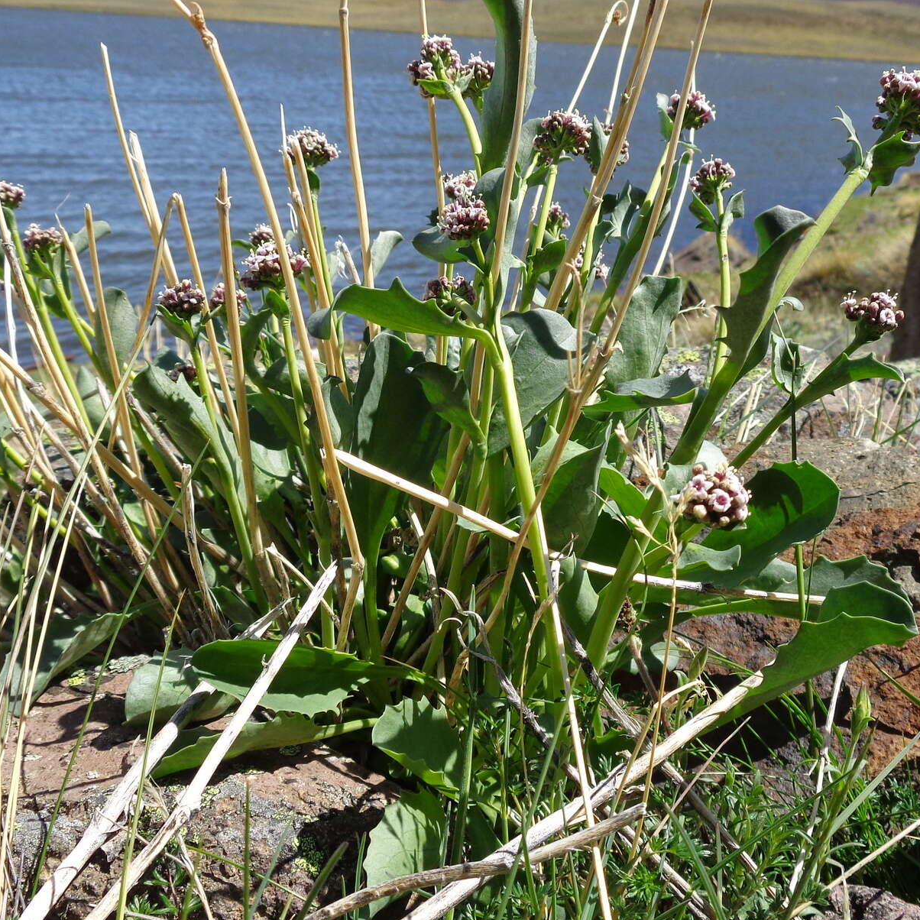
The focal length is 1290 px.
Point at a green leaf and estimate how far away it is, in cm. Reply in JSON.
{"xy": [293, 678], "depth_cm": 46.4}
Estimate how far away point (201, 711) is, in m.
0.474
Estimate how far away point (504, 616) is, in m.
0.494
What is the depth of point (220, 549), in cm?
55.1
